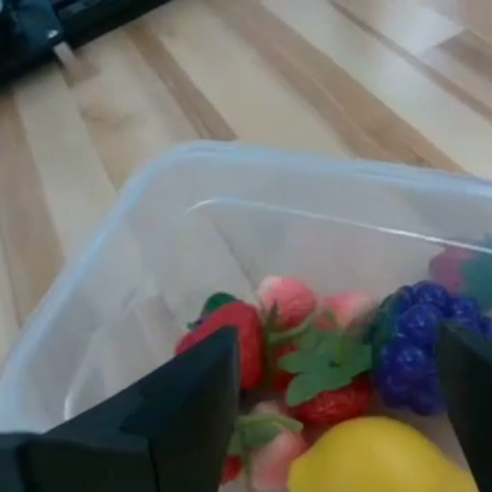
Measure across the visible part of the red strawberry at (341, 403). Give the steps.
True span ≈ 2.7 cm
Edges: (303, 420), (371, 391)
Span in pixels = sqrt((371 - 303)^2 + (420 - 391)^2) = 74 px
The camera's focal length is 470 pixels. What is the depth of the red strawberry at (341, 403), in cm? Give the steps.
Depth = focal length * true span / span in pixels = 470 * 2.7 / 74 = 17.1 cm
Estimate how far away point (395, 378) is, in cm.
15.6
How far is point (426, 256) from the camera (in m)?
0.163
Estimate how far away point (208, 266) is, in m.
0.220
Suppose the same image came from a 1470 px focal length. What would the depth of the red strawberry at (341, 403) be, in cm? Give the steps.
Depth = focal length * true span / span in pixels = 1470 * 2.7 / 74 = 53.6 cm
